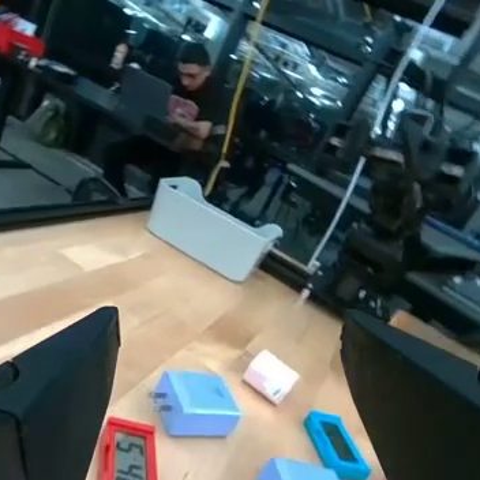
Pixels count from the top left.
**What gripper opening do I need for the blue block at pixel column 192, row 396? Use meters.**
0.062

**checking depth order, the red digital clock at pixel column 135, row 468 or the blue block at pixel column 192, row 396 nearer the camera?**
red digital clock

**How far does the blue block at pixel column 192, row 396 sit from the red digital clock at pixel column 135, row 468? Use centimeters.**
7.7

